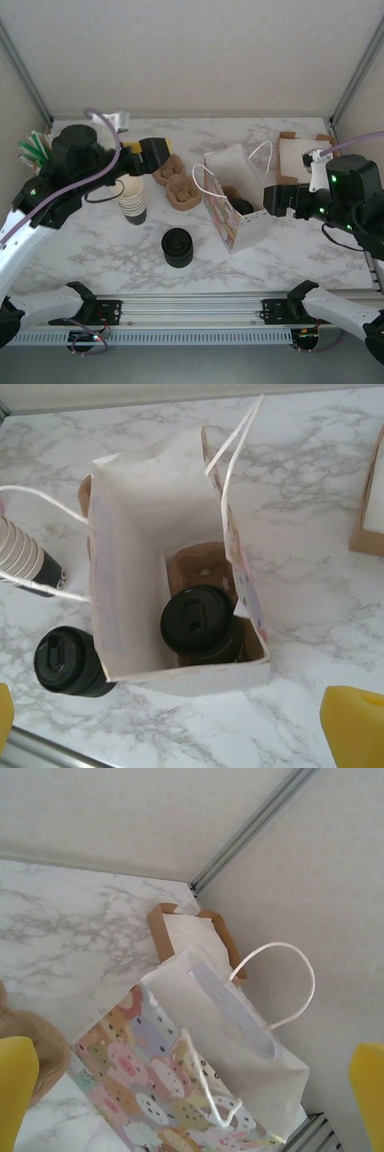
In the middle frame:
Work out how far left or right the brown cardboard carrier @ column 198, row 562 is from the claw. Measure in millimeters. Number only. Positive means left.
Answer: -49
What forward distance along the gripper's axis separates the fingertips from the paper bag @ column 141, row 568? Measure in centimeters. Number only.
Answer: 28.3
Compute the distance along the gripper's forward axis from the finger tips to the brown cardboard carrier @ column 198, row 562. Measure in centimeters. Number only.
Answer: 39.3
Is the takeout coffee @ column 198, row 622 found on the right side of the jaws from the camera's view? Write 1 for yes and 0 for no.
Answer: 1
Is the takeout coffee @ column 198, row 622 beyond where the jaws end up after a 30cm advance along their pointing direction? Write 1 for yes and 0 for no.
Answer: 0
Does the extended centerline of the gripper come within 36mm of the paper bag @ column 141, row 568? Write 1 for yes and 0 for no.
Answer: 0
